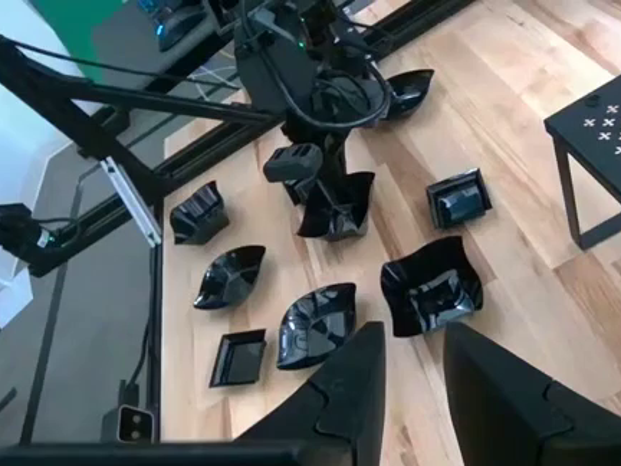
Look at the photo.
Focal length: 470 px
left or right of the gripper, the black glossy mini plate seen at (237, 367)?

Left!

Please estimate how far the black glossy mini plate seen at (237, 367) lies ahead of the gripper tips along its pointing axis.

About 332 mm.

